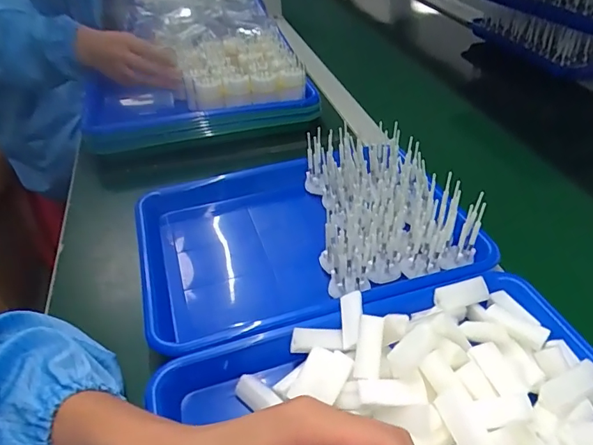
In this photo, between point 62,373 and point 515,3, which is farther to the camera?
point 515,3

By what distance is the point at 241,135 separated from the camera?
702 mm

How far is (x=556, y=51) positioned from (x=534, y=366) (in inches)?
29.42

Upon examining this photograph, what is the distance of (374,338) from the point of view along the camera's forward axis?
344 millimetres

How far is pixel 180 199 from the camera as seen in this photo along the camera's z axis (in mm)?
566

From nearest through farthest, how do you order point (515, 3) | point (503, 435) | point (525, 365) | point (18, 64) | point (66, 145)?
point (503, 435), point (525, 365), point (18, 64), point (515, 3), point (66, 145)

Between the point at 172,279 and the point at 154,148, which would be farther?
the point at 154,148

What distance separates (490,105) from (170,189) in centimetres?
79.9

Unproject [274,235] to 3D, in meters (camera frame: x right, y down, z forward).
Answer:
(-0.025, 0.015, 0.536)

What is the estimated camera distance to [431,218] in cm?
47.5

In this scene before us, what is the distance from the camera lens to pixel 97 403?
294 mm

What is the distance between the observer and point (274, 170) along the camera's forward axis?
59.5 cm

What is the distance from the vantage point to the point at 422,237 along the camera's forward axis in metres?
0.47

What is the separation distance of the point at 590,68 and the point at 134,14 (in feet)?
3.50

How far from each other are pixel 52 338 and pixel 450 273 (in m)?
0.33

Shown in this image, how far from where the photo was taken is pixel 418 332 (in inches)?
13.31

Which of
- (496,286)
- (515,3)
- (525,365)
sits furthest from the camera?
(515,3)

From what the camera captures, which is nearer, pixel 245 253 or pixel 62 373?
pixel 62 373

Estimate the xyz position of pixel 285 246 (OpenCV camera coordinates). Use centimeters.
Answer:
(-1.2, 2.6, 52.0)

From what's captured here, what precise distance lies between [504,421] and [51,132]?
1.16 m

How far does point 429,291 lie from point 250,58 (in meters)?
0.49

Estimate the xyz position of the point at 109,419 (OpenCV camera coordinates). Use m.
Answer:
(-0.110, 0.116, 0.279)

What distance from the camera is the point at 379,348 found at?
1.121 ft
